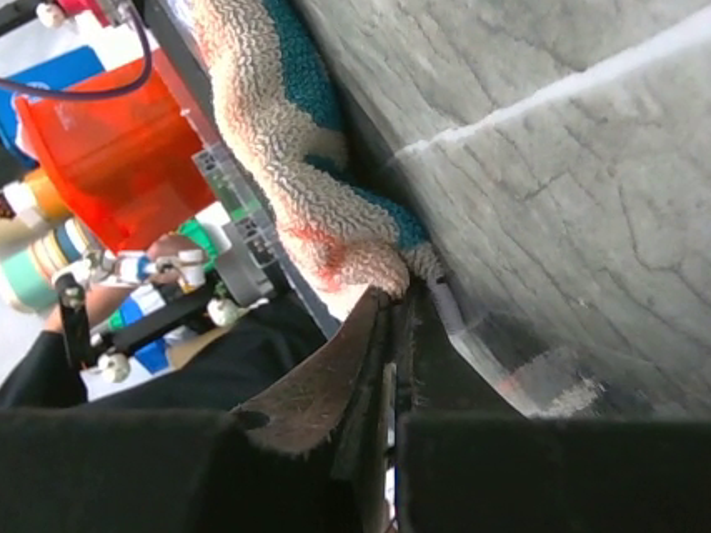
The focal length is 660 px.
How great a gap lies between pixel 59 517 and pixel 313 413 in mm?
48

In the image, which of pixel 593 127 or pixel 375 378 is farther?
pixel 375 378

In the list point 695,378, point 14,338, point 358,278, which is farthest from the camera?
point 14,338

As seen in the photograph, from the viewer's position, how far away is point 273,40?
131 millimetres

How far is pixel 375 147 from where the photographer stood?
5.33 inches

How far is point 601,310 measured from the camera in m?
0.081

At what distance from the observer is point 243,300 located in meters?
1.179

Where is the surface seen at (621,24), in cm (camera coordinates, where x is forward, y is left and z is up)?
(4.8, -2.1, 1.9)

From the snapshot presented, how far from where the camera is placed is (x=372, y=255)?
13.7cm

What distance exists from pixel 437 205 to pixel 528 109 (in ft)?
0.167

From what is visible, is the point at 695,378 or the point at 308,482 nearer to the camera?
the point at 308,482

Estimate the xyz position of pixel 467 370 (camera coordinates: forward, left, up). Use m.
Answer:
(0.095, -0.016, -0.015)

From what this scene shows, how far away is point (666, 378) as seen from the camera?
0.075 metres

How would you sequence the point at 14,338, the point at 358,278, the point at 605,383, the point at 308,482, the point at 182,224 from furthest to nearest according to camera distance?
the point at 14,338 → the point at 182,224 → the point at 358,278 → the point at 605,383 → the point at 308,482

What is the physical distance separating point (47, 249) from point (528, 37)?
2800 mm

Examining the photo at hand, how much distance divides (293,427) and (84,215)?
4.117 ft

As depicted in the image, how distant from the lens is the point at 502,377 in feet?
0.459

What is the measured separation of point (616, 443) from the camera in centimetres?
3.2

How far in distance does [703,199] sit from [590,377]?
52 mm

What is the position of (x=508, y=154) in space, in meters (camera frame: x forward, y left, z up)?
(0.079, -0.019, 0.014)

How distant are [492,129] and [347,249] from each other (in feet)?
0.205

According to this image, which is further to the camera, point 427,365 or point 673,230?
point 427,365

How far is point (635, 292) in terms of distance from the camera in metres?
0.070
